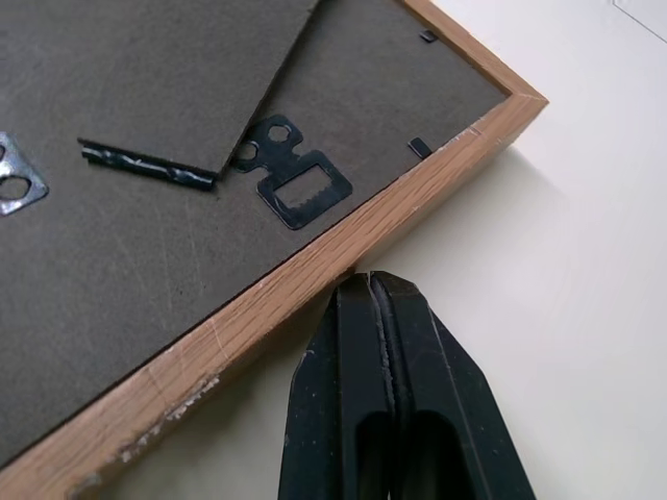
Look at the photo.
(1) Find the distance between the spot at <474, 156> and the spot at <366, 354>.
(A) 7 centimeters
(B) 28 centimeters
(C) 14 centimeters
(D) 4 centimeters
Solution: A
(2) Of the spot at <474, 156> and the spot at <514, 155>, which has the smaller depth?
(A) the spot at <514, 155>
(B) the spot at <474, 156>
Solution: B
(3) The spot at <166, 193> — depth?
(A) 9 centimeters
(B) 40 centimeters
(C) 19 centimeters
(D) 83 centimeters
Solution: A
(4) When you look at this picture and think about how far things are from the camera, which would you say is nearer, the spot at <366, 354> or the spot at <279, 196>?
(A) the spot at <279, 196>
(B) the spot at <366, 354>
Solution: B
